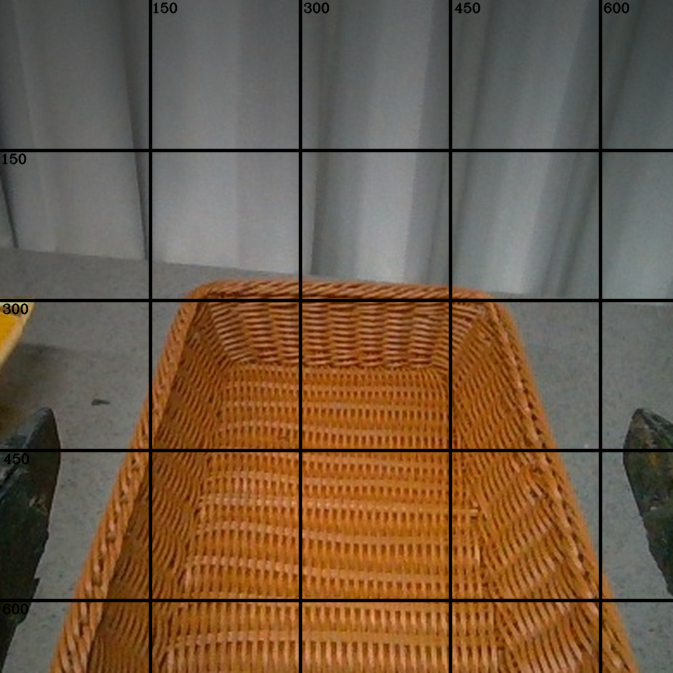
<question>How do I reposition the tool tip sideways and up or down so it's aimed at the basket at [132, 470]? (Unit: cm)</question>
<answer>left: 8.5 cm / down: 21.1 cm</answer>
